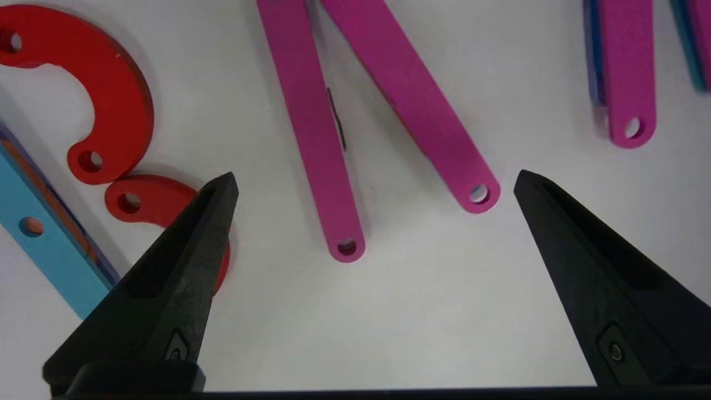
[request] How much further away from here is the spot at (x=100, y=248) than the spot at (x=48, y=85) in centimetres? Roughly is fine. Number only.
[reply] 2
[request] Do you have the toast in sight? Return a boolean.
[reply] false
